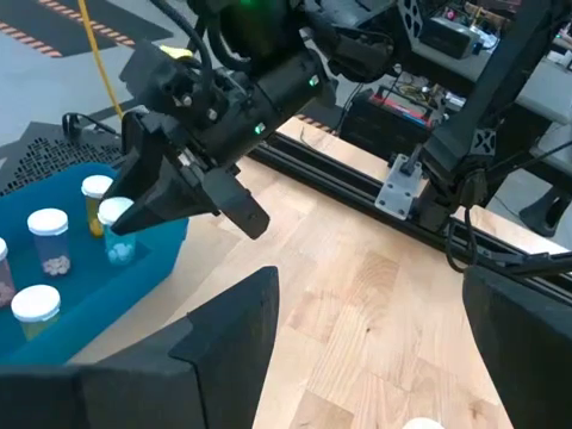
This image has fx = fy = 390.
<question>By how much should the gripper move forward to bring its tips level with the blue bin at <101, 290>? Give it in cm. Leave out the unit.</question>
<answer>14.8</answer>
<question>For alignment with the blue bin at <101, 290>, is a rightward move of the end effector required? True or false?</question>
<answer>false</answer>
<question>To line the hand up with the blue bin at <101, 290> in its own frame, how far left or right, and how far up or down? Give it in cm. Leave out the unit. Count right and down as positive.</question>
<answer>-18.4, 9.0</answer>
